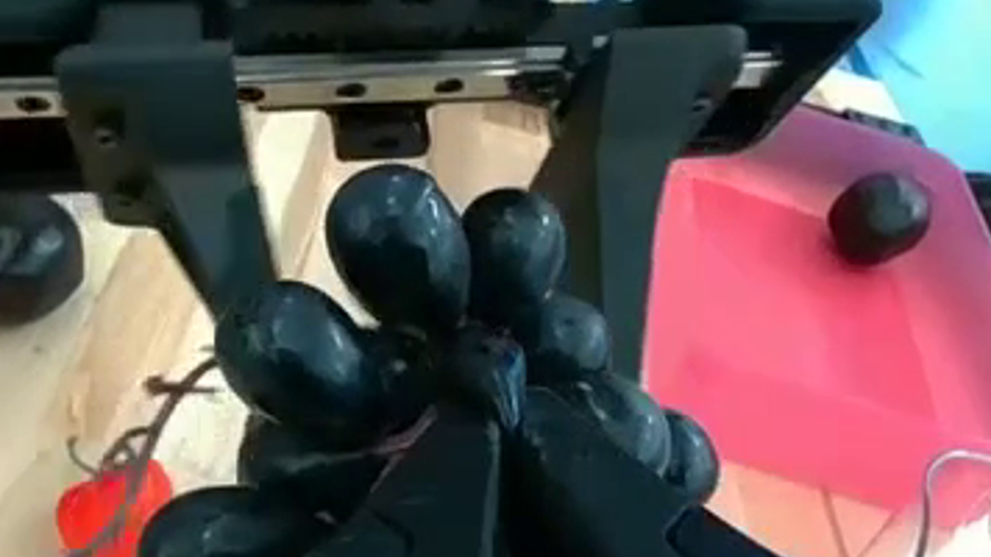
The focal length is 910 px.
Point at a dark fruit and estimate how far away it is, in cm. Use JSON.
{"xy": [878, 218], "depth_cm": 54.9}
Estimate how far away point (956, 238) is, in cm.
53.9
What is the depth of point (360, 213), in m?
0.122
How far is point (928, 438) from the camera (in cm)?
39.3
